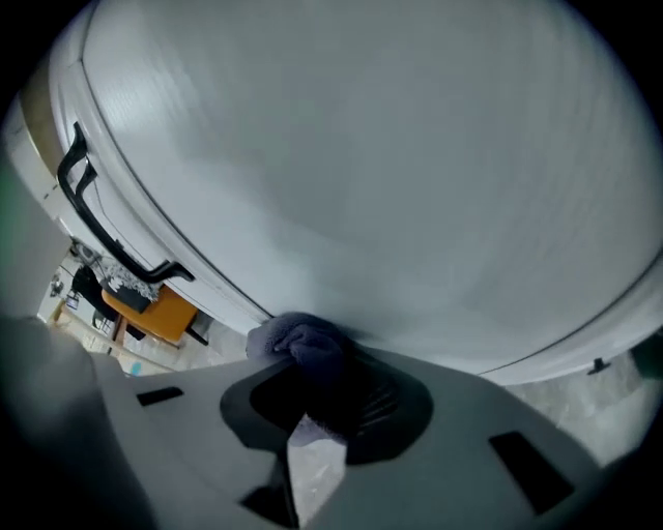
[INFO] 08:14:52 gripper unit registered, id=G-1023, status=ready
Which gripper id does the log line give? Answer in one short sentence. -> The log line gives the gripper id as G-1023.
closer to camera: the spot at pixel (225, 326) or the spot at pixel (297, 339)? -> the spot at pixel (297, 339)
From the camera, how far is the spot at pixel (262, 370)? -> about 0.068 m
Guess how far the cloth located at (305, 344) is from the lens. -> about 0.088 m
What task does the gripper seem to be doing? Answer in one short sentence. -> It seems to be wiping a white panel with a cloth.
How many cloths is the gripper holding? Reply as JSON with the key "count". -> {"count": 1}
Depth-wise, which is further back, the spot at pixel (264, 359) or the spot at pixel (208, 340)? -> the spot at pixel (208, 340)
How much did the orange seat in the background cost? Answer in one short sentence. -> I can't tell from the photo what the orange seat cost.
